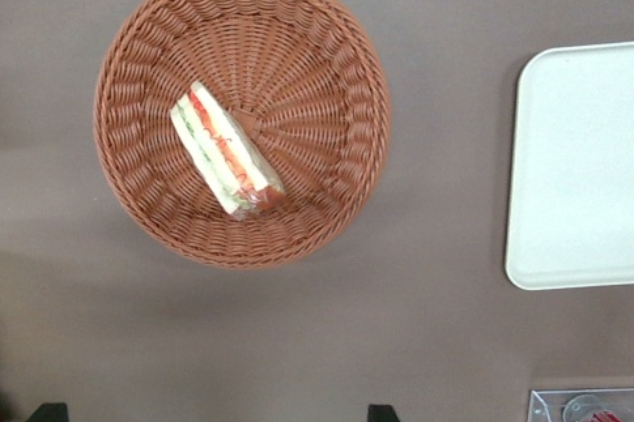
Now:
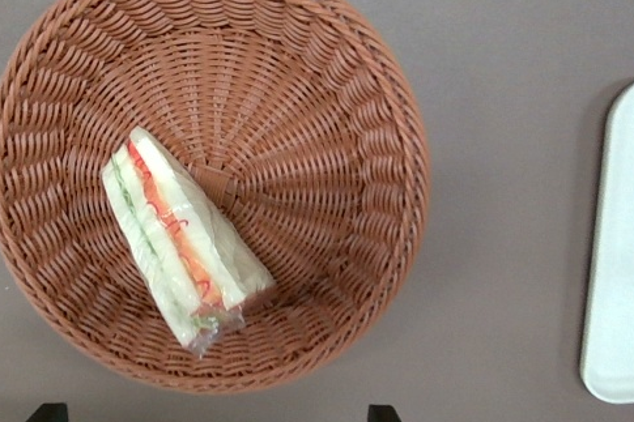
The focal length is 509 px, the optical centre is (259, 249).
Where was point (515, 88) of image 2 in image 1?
[454, 58]
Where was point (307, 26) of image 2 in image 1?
[311, 14]
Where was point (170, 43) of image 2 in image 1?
[218, 25]
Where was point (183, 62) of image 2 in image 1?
[227, 37]
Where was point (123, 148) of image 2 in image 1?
[185, 95]
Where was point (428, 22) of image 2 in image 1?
[393, 12]
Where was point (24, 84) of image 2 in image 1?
[124, 50]
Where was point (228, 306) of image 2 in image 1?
[257, 189]
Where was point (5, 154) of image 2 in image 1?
[109, 97]
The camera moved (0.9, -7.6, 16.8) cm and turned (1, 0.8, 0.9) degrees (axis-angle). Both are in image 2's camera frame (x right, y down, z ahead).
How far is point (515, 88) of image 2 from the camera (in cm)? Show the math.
In image 1: (454, 58)
Lens distortion: small
With the camera's turn undone = (454, 58) rotated by (-1, -0.8, -0.9) degrees = (442, 66)
Parallax in x = 442 − 515 = -73 px
Pixels from centre = 442 − 259 = 183 px
Depth = (focal length × move right − pixels from centre × move ahead) / parallax = (509 × 0.9 − 183 × 16.8) / (-73) = (458.1 − 3074.4) / (-73) = -2616.3 / (-73) = 35.8 cm
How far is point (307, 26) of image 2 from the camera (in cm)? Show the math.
In image 1: (311, 14)
Lens distortion: small
With the camera's turn undone = (311, 14) rotated by (-1, -0.8, -0.9) degrees = (300, 24)
Parallax in x = 300 − 307 = -7 px, too small to triangulate
Depth by eye ≈ 31.2 cm
